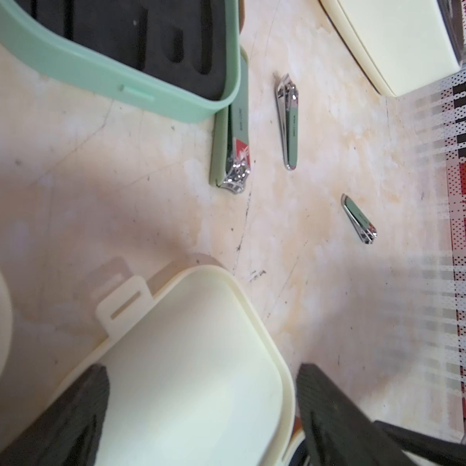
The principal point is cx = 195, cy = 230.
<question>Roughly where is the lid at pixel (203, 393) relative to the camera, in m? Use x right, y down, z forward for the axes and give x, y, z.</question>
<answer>(0.002, 0.073, 0.125)</answer>
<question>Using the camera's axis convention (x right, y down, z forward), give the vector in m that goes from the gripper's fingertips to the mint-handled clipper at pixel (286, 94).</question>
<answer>(0.060, -0.138, 0.084)</answer>
